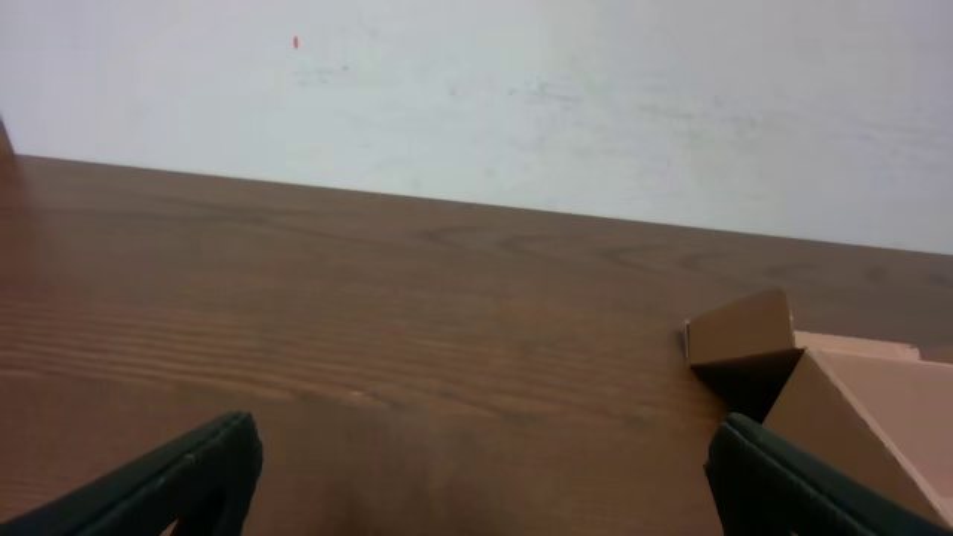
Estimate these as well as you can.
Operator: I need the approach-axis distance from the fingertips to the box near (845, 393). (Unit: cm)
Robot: Looks like 10.3 cm.
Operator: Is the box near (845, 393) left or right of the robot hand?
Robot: Going by the photo, right.
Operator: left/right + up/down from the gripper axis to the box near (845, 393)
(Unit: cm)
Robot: The gripper should go 16.9 cm right and 7.7 cm down.
